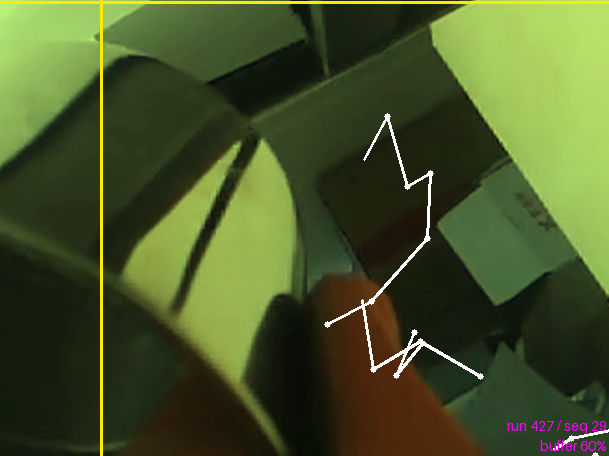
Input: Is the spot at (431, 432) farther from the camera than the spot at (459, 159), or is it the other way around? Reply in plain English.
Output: The spot at (459, 159), it's more distant.
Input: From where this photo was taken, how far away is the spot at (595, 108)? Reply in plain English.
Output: Looks like 0.63 m.
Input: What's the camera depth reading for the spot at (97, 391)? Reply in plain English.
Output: Somewhere near 0.15 m.
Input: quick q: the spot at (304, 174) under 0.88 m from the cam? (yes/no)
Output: No
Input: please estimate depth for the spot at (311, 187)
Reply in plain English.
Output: Roughly 2.12 m.
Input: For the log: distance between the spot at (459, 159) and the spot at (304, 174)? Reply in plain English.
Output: 0.34 m or so.
